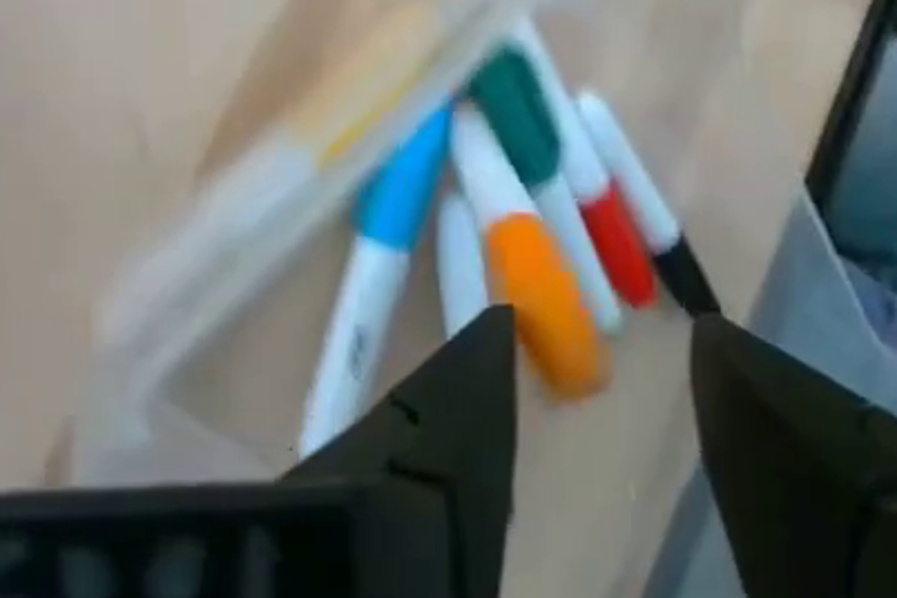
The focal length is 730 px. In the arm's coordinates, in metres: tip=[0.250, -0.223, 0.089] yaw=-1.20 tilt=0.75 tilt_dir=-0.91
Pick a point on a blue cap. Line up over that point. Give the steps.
Blue cap: at (391, 210)
Going straight down, the gripper lands at: (409, 275)
Offset right in the picture ≈ -0.003 m
Offset up in the picture ≈ 0.014 m
Picture right, in the arm's axes = (cos(yaw), sin(yaw)) = (cos(-1.20), sin(-1.20)) = (0.362, -0.932)
Picture up, in the arm's axes = (-sin(yaw), cos(yaw)) = (0.932, 0.362)
Move = offset right × picture right + offset up × picture up = -0.003 × (0.362, -0.932) + 0.014 × (0.932, 0.362) = (0.012, 0.008) m
Goal = tip + move = (0.250, -0.223) + (0.012, 0.008) = (0.262, -0.215) m
Distance to move = √(0.012² + 0.008²) = 0.014 m
Lined up to begin with (within 0.02 m)? 0.014 < 0.02, so yes
